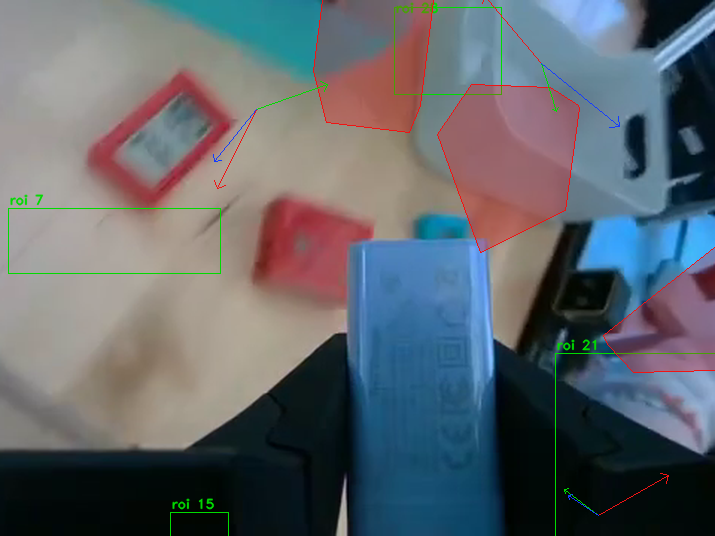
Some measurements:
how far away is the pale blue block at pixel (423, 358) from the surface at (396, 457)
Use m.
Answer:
0.017 meters
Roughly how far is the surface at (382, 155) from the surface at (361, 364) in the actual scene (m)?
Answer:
0.250 meters
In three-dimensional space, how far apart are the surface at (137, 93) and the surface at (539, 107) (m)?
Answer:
0.331 meters
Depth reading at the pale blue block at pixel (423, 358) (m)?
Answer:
0.083 meters
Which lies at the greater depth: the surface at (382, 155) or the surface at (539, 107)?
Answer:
the surface at (539, 107)
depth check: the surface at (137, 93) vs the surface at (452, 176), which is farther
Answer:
the surface at (452, 176)
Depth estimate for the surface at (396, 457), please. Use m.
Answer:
0.080 meters
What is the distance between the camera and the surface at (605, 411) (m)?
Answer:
0.070 meters
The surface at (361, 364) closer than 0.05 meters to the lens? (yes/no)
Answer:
no
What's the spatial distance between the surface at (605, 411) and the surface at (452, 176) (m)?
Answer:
0.285 meters
